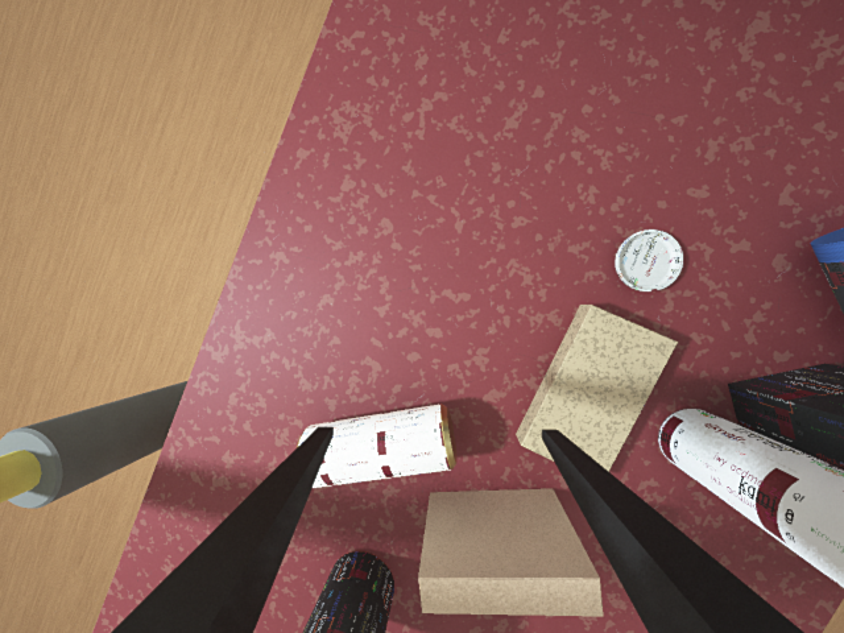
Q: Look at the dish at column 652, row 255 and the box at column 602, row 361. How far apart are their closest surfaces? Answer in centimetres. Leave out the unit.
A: 2.9
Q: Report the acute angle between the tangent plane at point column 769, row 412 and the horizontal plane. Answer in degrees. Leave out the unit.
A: 90
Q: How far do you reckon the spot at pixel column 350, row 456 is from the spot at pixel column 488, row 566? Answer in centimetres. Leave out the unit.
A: 12.4
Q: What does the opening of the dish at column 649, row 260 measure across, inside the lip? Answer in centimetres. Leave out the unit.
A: 4.8
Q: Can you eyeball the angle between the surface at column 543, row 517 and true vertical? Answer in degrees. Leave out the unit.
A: 0
